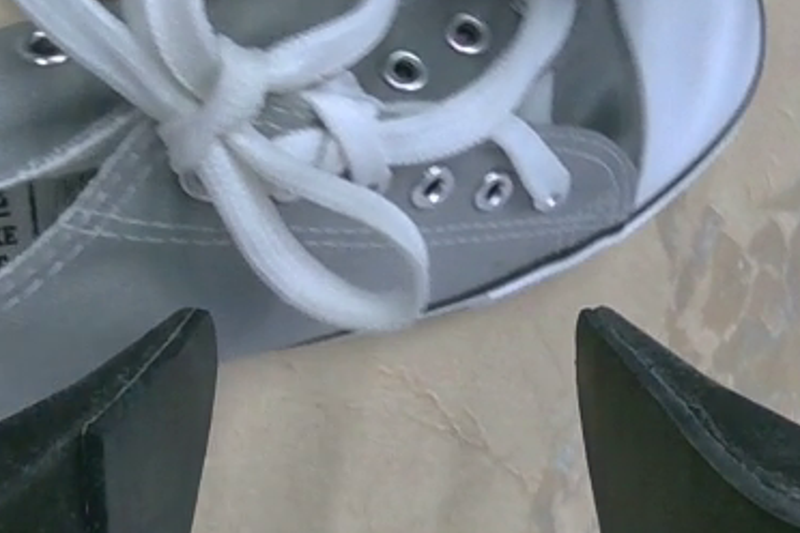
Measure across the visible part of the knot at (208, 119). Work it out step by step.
Real size ≈ 2.0 cm
Edges: (174, 169), (255, 52)
Apparent size = √((255 − 174)² + (169 − 52)²) = 142 px
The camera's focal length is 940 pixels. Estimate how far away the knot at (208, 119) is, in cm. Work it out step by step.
Distance from the camera = focal length × real size / apparent size = 940 × 2.0 / 142 = 13.2 cm
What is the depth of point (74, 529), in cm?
8.5
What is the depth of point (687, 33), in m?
0.211
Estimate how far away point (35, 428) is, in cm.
9.4
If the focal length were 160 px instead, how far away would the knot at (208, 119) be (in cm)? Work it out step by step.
Distance from the camera = focal length × real size / apparent size = 160 × 2.0 / 142 = 2.3 cm
